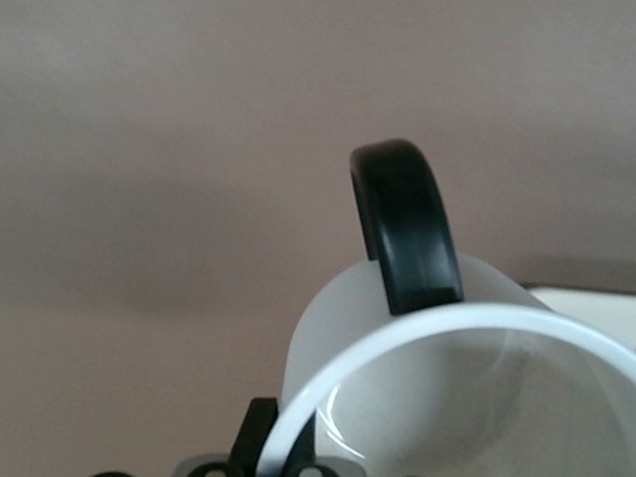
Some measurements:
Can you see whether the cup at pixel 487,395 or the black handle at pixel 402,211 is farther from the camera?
The cup, it's more distant.
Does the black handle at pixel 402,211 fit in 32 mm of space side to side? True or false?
True.
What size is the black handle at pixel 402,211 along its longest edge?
Approximately 36 mm.
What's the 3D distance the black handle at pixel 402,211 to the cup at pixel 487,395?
Around 96 mm, point to point.
